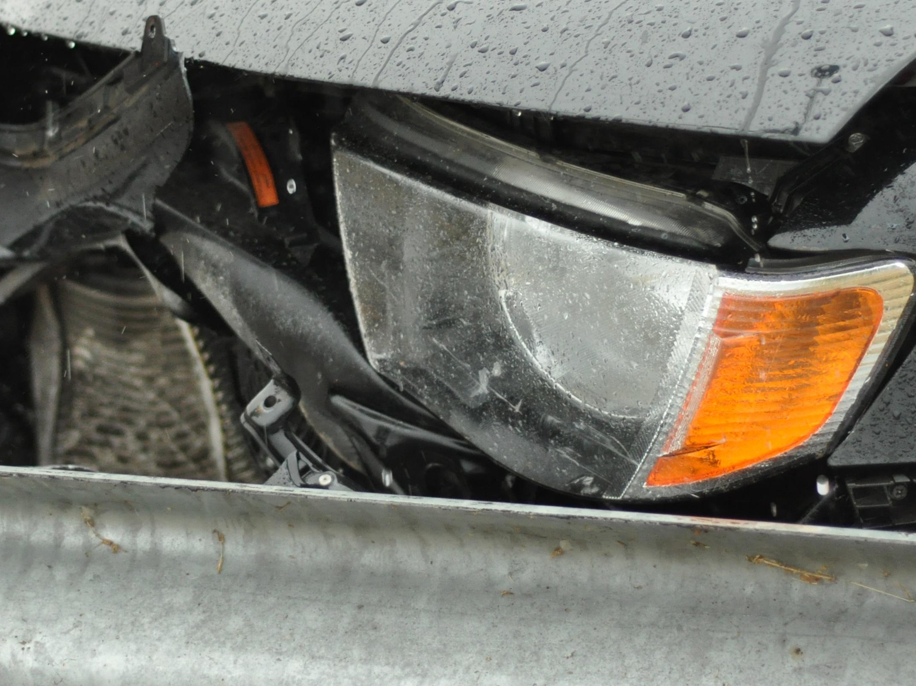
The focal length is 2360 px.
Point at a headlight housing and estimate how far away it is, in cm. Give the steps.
Pixel: (603, 332)
Edges: (349, 255), (857, 403)
Apparent size = √((857 − 349)² + (403 − 255)²) = 529 px
Real size ≈ 43.4 cm
Distance from the camera = focal length × real size / apparent size = 2360 × 43.4 / 529 = 193.6 cm
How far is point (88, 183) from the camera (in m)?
2.251
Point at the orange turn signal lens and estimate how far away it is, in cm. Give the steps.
Pixel: (767, 377)
Edges: (649, 486), (906, 289)
Apparent size = √((906 − 649)² + (486 − 289)²) = 324 px
Real size ≈ 25.9 cm
Distance from the camera = focal length × real size / apparent size = 2360 × 25.9 / 324 = 188.7 cm
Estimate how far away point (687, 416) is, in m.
1.911
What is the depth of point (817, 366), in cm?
188.8
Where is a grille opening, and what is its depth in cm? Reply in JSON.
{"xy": [21, 75], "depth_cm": 250.3}
